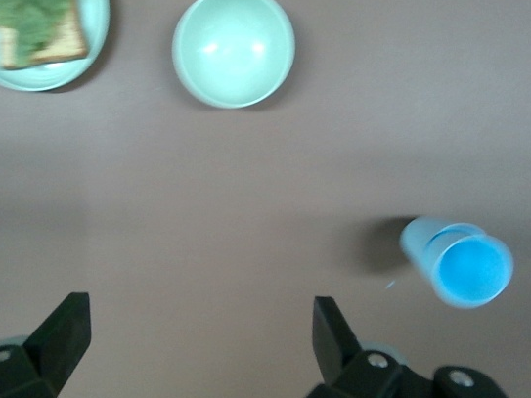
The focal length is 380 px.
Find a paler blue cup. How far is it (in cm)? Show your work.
Pixel: (464, 262)
Edge pixels: (428, 279), (485, 234)
Span in pixels = √((485 - 428)² + (279 - 234)²) = 73 px
Real span ≈ 7.7 cm
Depth = focal length × real span / span in pixels = 380 × 7.7 / 73 = 40.1 cm
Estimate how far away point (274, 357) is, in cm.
54.5
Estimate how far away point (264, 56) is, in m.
0.468
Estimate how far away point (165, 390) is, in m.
0.560
